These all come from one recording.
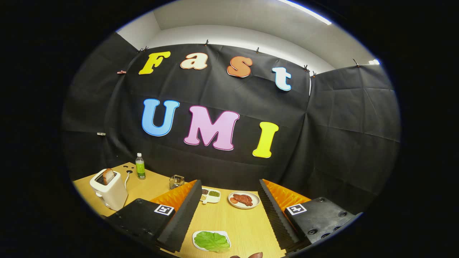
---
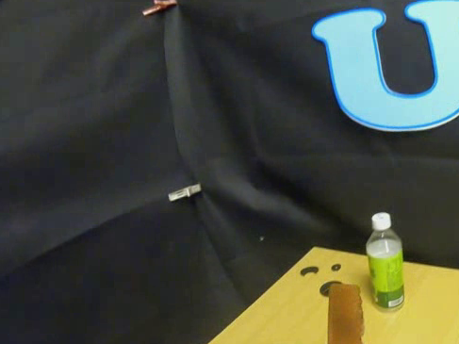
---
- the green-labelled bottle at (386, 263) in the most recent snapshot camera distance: 42.8 cm
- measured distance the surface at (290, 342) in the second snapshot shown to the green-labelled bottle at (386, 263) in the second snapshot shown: 23.2 cm
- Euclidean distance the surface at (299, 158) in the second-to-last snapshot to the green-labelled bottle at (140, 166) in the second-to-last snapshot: 115.1 cm
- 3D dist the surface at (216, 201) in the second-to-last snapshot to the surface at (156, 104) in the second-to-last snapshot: 87.9 cm
